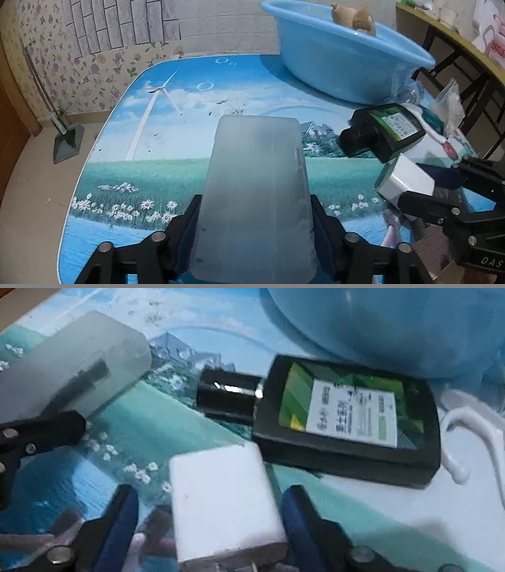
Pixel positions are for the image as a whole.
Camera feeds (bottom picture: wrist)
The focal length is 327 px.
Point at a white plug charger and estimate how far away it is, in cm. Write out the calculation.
Location: (223, 510)
Endpoints: (173, 532), (280, 514)
Apparent size = √((280 - 173)² + (532 - 514)²) = 109 px
Physical size ≈ 3.7 cm
Depth = focal length × physical size / apparent size = 327 × 3.7 / 109 = 11.1 cm
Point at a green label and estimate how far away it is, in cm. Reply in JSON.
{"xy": [343, 419], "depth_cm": 13.5}
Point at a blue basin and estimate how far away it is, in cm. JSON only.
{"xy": [401, 313], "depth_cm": 12.9}
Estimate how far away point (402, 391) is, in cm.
14.0
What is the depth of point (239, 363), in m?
0.202
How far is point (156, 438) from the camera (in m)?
0.168
